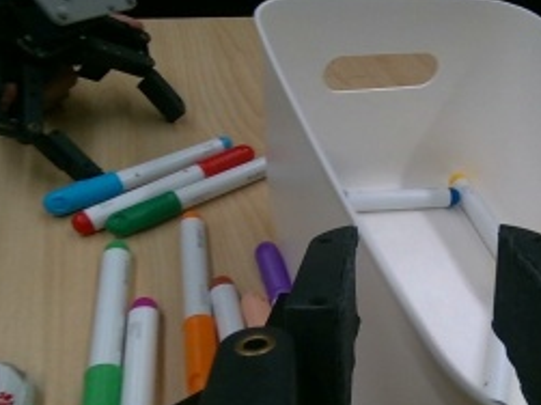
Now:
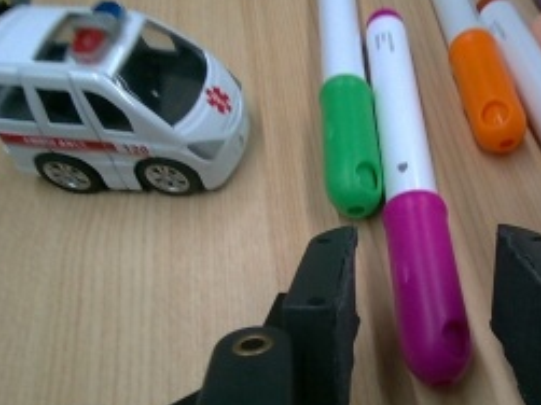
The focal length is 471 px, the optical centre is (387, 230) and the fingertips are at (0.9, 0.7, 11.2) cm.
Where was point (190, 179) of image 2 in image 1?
out of view
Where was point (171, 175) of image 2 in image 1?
out of view
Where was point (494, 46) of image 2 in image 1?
[211, 324]
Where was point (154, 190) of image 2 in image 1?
out of view
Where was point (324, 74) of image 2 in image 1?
[91, 358]
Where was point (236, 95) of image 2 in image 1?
[19, 389]
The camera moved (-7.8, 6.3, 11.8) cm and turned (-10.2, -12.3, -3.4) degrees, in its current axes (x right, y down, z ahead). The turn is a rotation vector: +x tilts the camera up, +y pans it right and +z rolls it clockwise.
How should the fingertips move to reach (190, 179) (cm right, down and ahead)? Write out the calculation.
Same point in image 1: out of view, so can't triangulate
Estimated depth ≈ 13.1 cm
Right of the camera = (x - centre x) * depth / focal length = (190 - 387) * 13.1 / 471 = -5.5 cm
Down from the camera = (y - centre y) * depth / focal length = (179 - 230) * 13.1 / 471 = -1.4 cm
From the fingertips = (right, down, depth) - fingertips = (-5.5, -1.4, 13.1) - (0.9, 0.7, 11.2) = (-6.4, -2.1, 1.9) cm
Between the fingers? no
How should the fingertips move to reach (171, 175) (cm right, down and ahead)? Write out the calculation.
Same point in image 1: out of view, so can't triangulate
Estimated depth ≈ 12.9 cm
Right of the camera = (x - centre x) * depth / focal length = (171 - 387) * 12.9 / 471 = -5.9 cm
Down from the camera = (y - centre y) * depth / focal length = (175 - 230) * 12.9 / 471 = -1.5 cm
From the fingertips = (right, down, depth) - fingertips = (-5.9, -1.5, 12.9) - (0.9, 0.7, 11.2) = (-6.8, -2.2, 1.7) cm
Between the fingers? no
